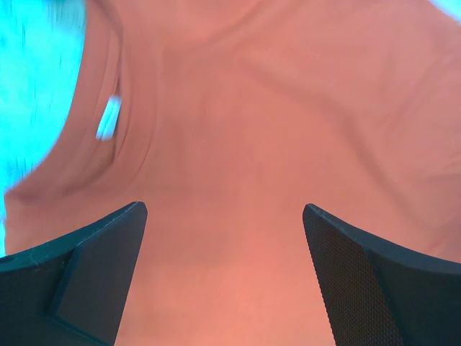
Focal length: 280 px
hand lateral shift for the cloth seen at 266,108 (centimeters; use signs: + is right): 4.0
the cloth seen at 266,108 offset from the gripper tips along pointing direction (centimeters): 13.5
